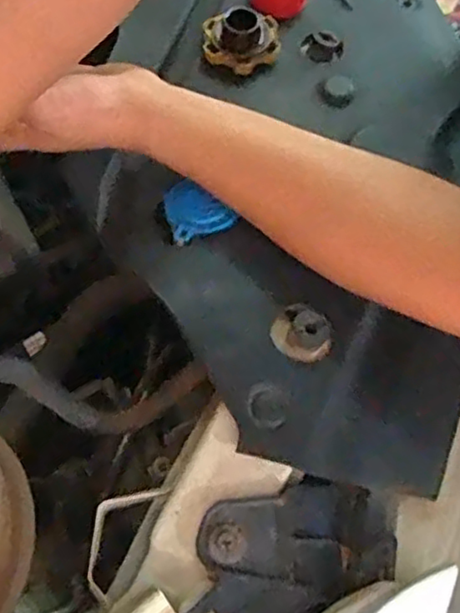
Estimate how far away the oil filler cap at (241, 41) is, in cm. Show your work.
Opposite edges: (202, 42), (280, 42)
Real span ≈ 6.2 cm
Apparent span = 280 - 202 = 78 px
Focal length ≈ 640 px
Depth = focal length · real span / apparent span = 640 · 6.2 / 78 = 50.9 cm
